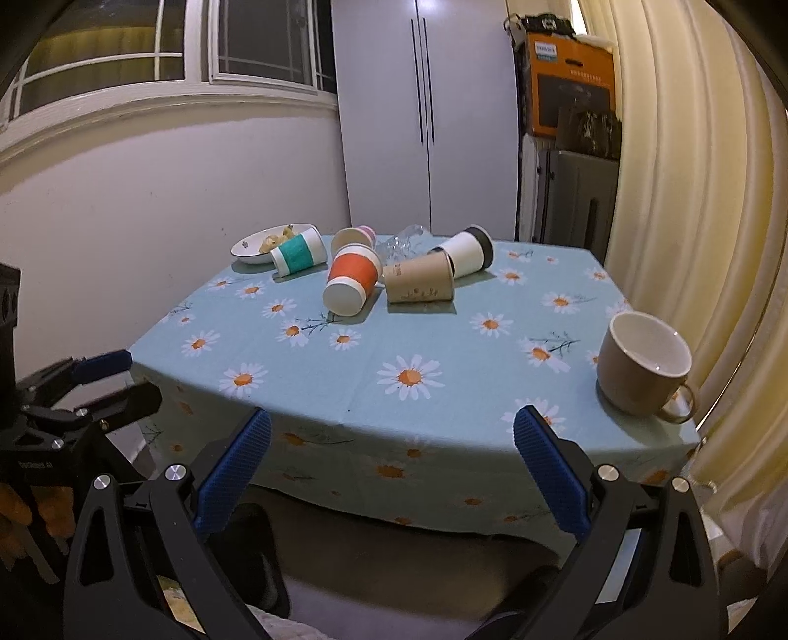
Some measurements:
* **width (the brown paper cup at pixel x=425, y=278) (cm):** 6
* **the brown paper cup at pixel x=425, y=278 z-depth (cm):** 38
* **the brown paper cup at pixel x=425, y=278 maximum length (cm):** 9
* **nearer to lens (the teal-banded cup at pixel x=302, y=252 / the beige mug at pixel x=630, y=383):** beige mug
